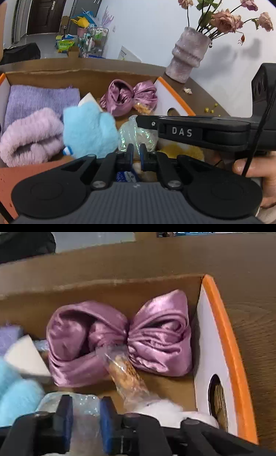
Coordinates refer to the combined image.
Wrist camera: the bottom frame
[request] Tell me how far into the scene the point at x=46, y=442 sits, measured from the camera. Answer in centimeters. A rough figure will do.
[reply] 9 centimeters
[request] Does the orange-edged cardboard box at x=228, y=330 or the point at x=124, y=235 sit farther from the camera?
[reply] the point at x=124, y=235
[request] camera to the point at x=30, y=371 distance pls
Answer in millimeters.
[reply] 212 millimeters
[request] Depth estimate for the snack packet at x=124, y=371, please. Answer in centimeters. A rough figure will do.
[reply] 19 centimeters
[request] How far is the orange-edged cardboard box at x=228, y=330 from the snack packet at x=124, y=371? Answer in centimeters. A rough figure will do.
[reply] 8 centimeters
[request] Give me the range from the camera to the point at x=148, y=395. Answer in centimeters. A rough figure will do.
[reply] 17 centimeters
